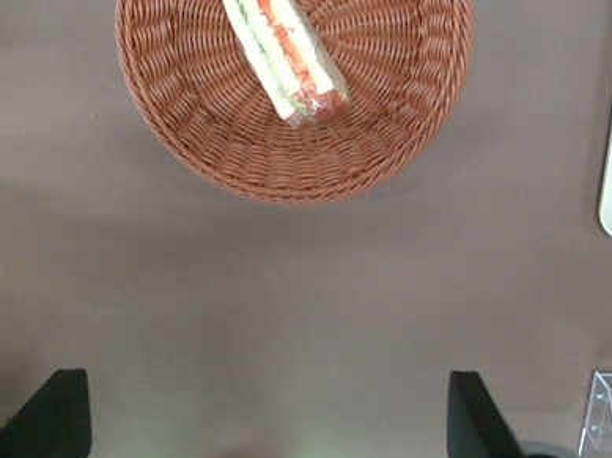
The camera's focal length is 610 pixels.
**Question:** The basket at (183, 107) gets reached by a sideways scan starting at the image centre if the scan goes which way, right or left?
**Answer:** Left.

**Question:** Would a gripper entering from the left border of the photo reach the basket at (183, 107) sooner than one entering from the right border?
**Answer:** Yes.

